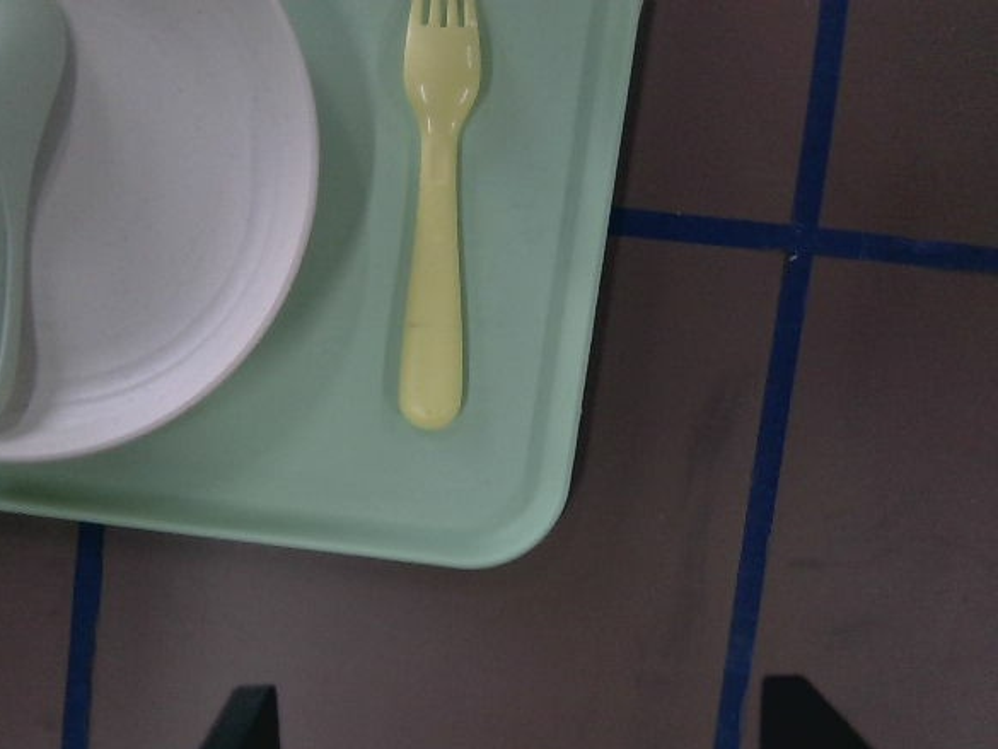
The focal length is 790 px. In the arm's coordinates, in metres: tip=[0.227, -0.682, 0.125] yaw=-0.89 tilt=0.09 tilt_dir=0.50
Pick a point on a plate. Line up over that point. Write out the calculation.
Plate: at (181, 162)
Where the gripper would land: (486, 567)
Gap right in the image ≈ -0.102 m
Gap up in the image ≈ 0.144 m
Image right, in the arm's axes = (cos(yaw), sin(yaw)) = (cos(-0.89), sin(-0.89)) = (0.629, -0.777)
Image up, in the arm's axes = (-sin(yaw), cos(yaw)) = (0.777, 0.629)
Move = gap right * image right + gap up * image up = -0.102 * (0.629, -0.777) + 0.144 * (0.777, 0.629) = (0.048, 0.170) m
New position = tip + move = (0.227, -0.682) + (0.048, 0.170) = (0.275, -0.512) m
Distance to move = sqrt(0.048^2 + 0.170^2) = 0.177 m
Lined up to begin with (within 0.02 m)? 0.177 >= 0.02, so no
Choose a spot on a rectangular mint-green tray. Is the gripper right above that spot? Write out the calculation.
Rectangular mint-green tray: at (302, 456)
Where the gripper would land: (486, 567)
Gap right in the image ≈ -0.065 m
Gap up in the image ≈ 0.042 m
Image right, in the arm's axes = (cos(yaw), sin(yaw)) = (cos(-0.89), sin(-0.89)) = (0.629, -0.777)
Image up, in the arm's axes = (-sin(yaw), cos(yaw)) = (0.777, 0.629)
Move = gap right * image right + gap up * image up = -0.065 * (0.629, -0.777) + 0.042 * (0.777, 0.629) = (-0.008, 0.077) m
New position = tip + move = (0.227, -0.682) + (-0.008, 0.077) = (0.219, -0.605) m
Distance to move = sqrt((-0.008)^2 + 0.077^2) = 0.077 m
Lined up (within 0.02 m)? 0.077 >= 0.02, so no
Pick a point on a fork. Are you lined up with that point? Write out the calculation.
Fork: at (442, 72)
Where the gripper would land: (486, 567)
Gap right in the image ≈ -0.012 m
Gap up in the image ≈ 0.171 m
Image right, in the arm's axes = (cos(yaw), sin(yaw)) = (cos(-0.89), sin(-0.89)) = (0.629, -0.777)
Image up, in the arm's axes = (-sin(yaw), cos(yaw)) = (0.777, 0.629)
Move = gap right * image right + gap up * image up = -0.012 * (0.629, -0.777) + 0.171 * (0.777, 0.629) = (0.125, 0.117) m
New position = tip + move = (0.227, -0.682) + (0.125, 0.117) = (0.352, -0.565) m
Distance to move = sqrt(0.125^2 + 0.117^2) = 0.171 m
Lined up (within 0.02 m)? 0.171 >= 0.02, so no
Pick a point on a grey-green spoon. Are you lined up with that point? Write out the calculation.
Grey-green spoon: at (11, 50)
Where the gripper would land: (486, 567)
Gap right in the image ≈ -0.150 m
Gap up in the image ≈ 0.176 m
Image right, in the arm's axes = (cos(yaw), sin(yaw)) = (cos(-0.89), sin(-0.89)) = (0.629, -0.777)
Image up, in the arm's axes = (-sin(yaw), cos(yaw)) = (0.777, 0.629)
Move = gap right * image right + gap up * image up = -0.150 * (0.629, -0.777) + 0.176 * (0.777, 0.629) = (0.042, 0.227) m
New position = tip + move = (0.227, -0.682) + (0.042, 0.227) = (0.269, -0.455) m
Distance to move = sqrt(0.042^2 + 0.227^2) = 0.231 m
Lined up (within 0.02 m)? 0.231 >= 0.02, so no
